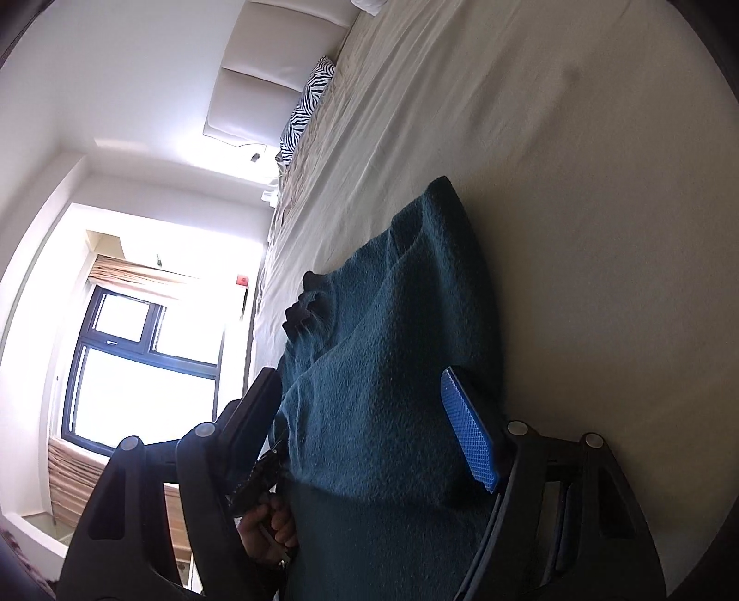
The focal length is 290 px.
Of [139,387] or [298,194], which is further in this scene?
[139,387]

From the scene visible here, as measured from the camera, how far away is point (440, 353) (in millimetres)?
139

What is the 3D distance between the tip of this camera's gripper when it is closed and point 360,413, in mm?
64

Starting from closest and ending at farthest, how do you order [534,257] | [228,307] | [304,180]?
[534,257]
[304,180]
[228,307]

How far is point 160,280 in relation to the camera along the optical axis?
242.2 cm

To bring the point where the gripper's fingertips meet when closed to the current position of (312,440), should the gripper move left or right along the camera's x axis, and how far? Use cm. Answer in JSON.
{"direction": "left", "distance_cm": 5.3}

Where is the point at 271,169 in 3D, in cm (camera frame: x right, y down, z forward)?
(-72.6, -99.6, 200.0)

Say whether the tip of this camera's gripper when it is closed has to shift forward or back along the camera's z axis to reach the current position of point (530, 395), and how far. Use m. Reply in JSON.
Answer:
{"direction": "back", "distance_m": 0.030}

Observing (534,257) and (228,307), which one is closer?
(534,257)

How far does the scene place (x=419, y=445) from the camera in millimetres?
127

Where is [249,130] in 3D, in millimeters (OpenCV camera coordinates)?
(-741, -1078, 1514)

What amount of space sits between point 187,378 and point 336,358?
2949 millimetres

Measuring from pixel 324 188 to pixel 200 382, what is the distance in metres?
2.775

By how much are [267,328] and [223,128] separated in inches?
61.62

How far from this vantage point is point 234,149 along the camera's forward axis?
1776 mm

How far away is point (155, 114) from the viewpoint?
1318 mm

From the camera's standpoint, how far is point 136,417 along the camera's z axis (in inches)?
77.36

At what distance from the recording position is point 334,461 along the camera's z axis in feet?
0.662

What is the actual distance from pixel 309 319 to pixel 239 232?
2201 mm

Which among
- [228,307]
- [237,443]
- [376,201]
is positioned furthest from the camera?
[228,307]

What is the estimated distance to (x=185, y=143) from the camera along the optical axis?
1.638m

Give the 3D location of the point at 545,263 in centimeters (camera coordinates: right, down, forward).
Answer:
(8.0, -1.5, 10.6)

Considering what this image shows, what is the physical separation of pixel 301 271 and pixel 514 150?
1.542 ft

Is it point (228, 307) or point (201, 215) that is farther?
point (228, 307)

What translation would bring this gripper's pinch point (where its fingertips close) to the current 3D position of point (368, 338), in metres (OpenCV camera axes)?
(0.002, -0.007, 0.070)

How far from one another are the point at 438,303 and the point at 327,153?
59.0 centimetres

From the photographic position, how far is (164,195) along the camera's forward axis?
191.2cm
